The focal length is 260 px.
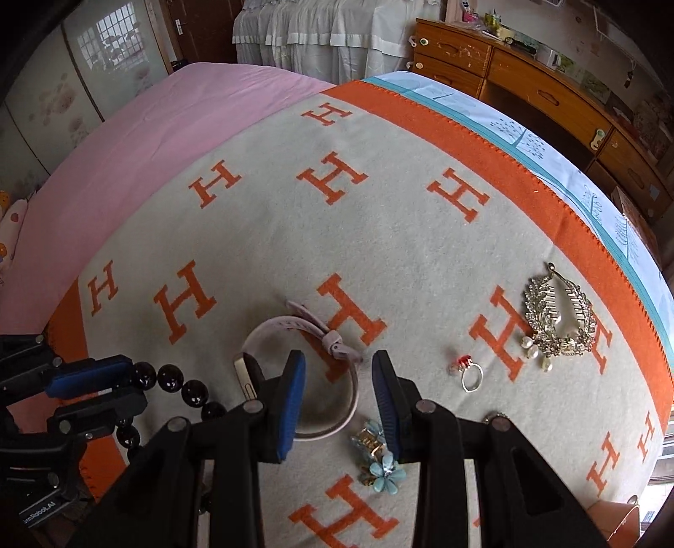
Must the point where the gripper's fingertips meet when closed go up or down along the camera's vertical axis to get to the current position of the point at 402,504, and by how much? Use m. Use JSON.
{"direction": "down", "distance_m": 0.079}

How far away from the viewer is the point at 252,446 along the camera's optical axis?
63 mm

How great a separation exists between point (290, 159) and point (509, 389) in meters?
0.24

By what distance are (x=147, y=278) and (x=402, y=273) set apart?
19.3 cm

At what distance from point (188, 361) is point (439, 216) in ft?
0.66

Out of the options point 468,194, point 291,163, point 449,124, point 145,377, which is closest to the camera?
point 145,377

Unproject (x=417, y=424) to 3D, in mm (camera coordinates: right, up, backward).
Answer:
(26, -43, -73)

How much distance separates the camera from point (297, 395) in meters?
0.10

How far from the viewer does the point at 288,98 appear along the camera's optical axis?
0.50 metres

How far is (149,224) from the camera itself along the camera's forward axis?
0.19 metres

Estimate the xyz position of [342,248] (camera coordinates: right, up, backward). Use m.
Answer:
(0.003, 0.027, -0.165)

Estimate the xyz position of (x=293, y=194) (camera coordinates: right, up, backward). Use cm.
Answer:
(-3.4, 7.4, -18.8)

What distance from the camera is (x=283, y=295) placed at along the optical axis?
154 mm

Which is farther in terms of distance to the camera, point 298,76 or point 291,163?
point 298,76

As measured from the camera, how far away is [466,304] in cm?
14.6

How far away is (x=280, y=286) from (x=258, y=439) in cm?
10.1

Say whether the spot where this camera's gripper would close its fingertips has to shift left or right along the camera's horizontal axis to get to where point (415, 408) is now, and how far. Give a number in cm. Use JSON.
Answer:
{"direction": "right", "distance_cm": 2.5}

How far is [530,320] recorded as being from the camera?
0.14 m

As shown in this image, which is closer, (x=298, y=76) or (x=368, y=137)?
(x=368, y=137)

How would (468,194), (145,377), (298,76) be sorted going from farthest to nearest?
(298,76) → (468,194) → (145,377)

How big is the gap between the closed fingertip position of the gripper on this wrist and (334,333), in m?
0.01

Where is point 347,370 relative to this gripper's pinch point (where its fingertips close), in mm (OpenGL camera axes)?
(4, -7, -5)

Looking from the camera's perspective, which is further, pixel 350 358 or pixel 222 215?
pixel 222 215

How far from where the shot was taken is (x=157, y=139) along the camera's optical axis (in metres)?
0.50

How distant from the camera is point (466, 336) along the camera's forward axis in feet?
0.45

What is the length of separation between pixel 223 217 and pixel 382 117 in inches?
7.85

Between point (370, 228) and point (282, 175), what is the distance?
0.301 feet
